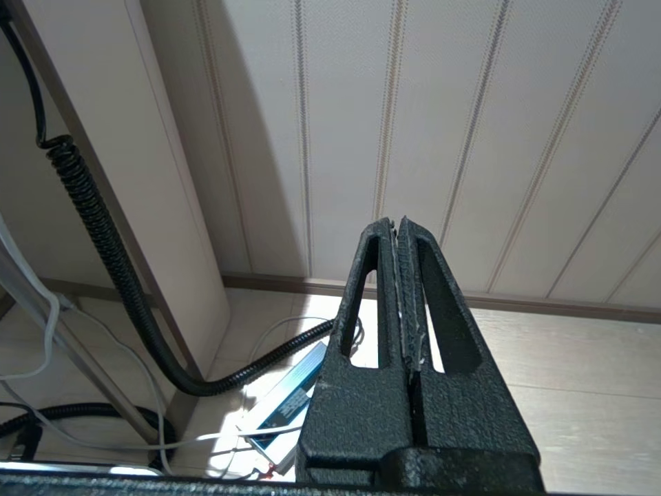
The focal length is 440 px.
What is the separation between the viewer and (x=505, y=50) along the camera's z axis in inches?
21.09

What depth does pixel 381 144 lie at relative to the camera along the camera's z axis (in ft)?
2.217

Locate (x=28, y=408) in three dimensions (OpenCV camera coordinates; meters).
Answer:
(-0.528, 0.282, 0.792)

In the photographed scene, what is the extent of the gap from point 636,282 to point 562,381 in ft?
0.785

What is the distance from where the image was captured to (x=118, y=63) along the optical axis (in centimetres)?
48.9

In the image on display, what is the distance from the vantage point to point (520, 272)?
84.1 cm

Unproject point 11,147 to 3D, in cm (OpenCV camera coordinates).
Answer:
(-47.4, -15.0, 67.6)

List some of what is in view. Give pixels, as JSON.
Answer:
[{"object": "coiled black cable", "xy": [93, 220]}]

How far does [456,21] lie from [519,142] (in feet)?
0.660

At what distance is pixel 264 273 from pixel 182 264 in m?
0.299

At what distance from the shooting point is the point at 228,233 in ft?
2.907

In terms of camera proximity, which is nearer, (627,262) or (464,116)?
(464,116)

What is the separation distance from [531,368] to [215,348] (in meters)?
0.609

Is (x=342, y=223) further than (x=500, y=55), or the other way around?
(x=342, y=223)

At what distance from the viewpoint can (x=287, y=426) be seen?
71.6 cm

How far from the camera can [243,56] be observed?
0.605 metres

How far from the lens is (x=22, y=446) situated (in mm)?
747

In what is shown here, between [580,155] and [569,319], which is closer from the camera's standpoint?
[580,155]
